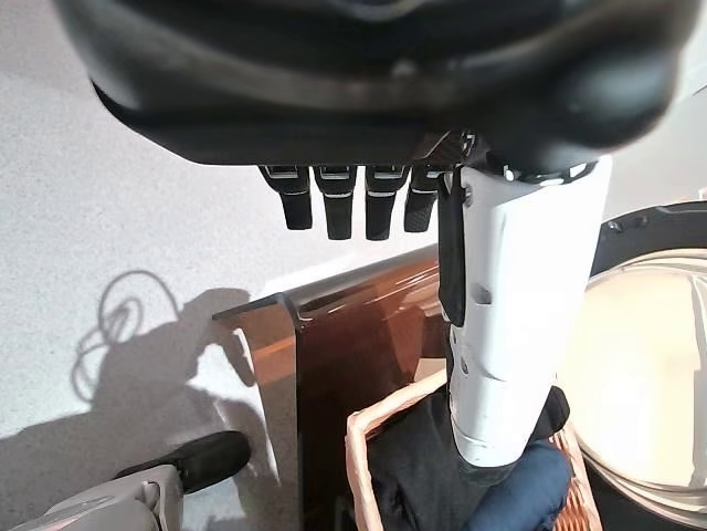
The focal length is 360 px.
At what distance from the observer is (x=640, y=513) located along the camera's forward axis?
0.402 meters

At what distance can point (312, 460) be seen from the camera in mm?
411

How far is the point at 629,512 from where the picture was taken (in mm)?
407

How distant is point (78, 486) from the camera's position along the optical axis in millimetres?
485

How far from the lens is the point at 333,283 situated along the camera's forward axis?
12.91 inches

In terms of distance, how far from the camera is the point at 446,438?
0.962 ft
